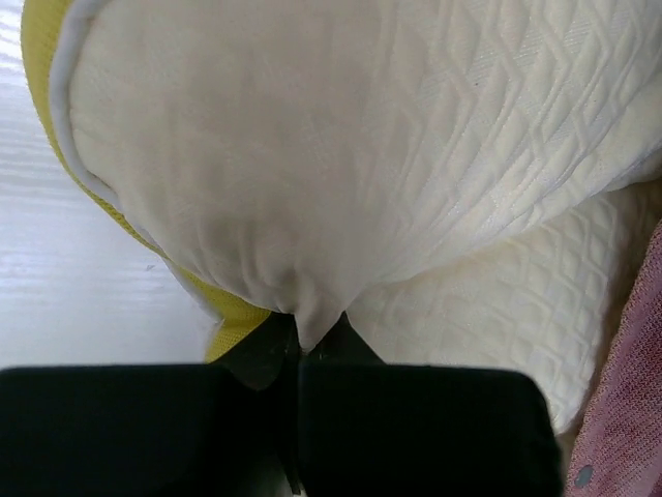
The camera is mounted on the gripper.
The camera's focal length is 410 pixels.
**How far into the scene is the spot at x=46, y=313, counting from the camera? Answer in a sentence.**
I'd say 16.8 cm.

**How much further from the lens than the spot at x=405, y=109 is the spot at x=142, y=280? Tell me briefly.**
4.9 cm more distance.

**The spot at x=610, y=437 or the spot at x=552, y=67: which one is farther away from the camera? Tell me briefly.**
Looks like the spot at x=610, y=437.

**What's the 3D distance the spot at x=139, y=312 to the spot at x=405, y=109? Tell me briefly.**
About 14.3 cm, straight-line.

